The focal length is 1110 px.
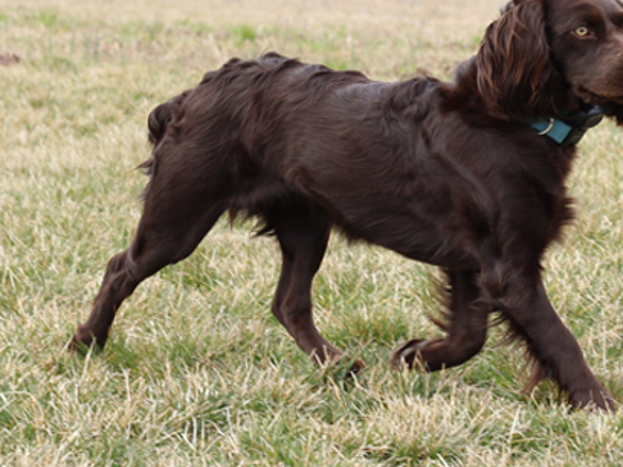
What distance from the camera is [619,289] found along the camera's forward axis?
3.91 metres

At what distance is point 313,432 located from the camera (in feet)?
9.21

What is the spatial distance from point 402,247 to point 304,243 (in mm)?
458

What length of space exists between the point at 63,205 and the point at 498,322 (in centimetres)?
253

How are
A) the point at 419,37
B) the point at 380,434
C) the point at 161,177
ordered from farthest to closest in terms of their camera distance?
the point at 419,37 > the point at 161,177 > the point at 380,434

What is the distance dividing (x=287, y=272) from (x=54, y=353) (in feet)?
2.46

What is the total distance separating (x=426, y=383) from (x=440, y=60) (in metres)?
6.43

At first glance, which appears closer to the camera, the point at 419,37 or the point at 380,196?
the point at 380,196

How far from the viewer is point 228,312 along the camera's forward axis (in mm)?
3827

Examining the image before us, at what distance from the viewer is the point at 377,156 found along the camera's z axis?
3085 mm

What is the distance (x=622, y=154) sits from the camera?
19.9 ft

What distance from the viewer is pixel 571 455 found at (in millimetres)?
2647

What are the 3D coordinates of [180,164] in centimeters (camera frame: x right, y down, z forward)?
(-38, -20, 326)

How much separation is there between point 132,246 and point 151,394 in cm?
53

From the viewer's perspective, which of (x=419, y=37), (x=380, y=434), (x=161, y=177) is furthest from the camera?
(x=419, y=37)

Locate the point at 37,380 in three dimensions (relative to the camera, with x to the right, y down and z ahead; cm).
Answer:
(-76, 41, 315)

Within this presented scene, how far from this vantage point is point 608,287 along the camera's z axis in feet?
12.9

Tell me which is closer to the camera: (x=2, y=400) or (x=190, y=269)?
(x=2, y=400)

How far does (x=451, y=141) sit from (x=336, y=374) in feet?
2.53

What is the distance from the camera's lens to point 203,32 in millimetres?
10933

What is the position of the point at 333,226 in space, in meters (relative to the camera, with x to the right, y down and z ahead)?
(0.07, -0.02, 3.37)

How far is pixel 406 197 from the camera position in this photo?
3.07 meters

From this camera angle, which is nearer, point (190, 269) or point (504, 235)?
point (504, 235)
